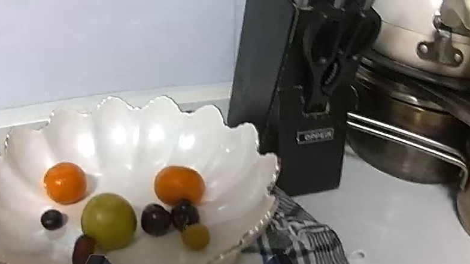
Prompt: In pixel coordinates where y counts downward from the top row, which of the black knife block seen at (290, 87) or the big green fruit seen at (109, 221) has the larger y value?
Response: the big green fruit

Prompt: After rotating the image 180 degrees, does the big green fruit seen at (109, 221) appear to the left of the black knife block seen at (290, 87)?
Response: no

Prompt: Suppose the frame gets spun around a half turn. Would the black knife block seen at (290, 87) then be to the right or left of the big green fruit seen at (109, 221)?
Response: left

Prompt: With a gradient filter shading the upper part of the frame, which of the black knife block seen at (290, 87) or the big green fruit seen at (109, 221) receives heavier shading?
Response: the black knife block

